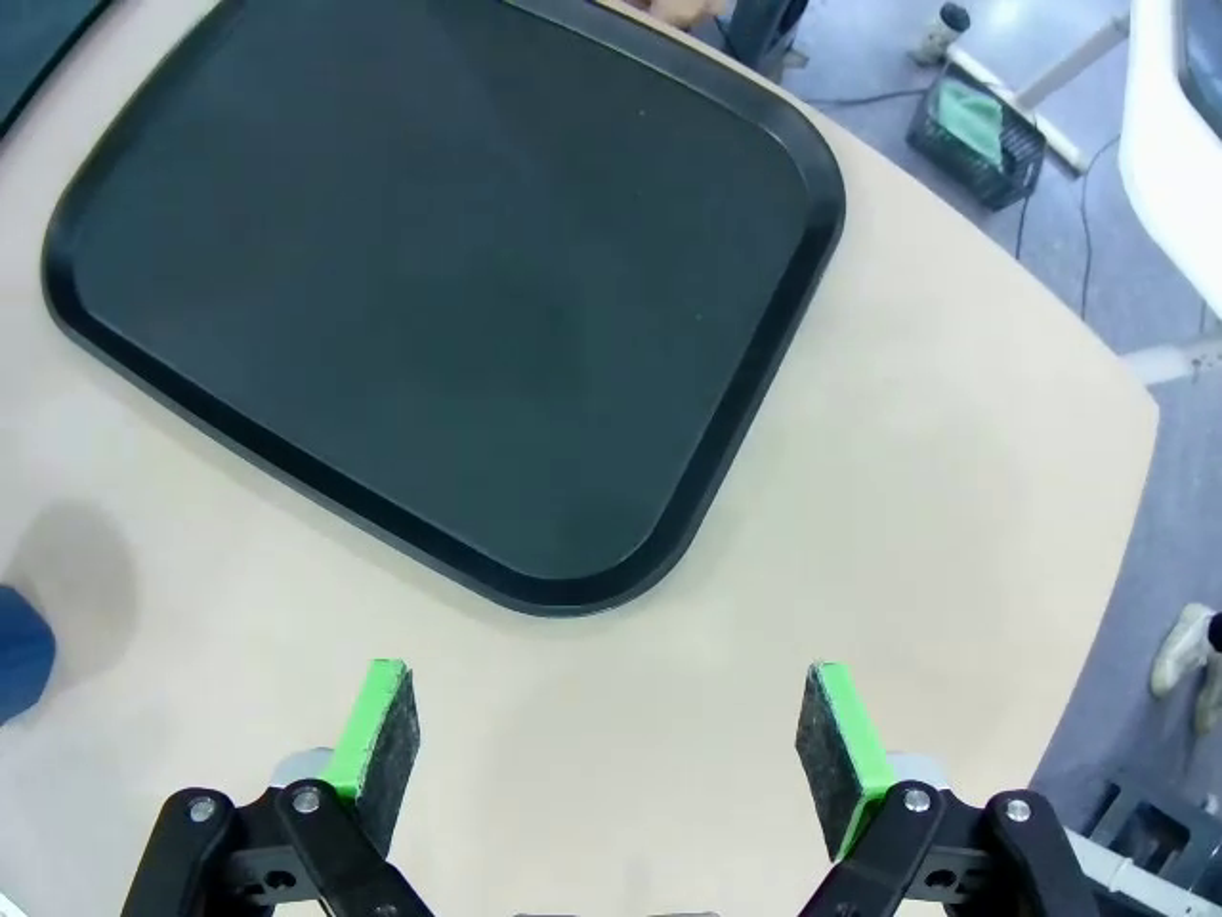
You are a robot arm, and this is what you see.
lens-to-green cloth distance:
124 centimeters
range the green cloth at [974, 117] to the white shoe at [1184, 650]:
134 centimeters
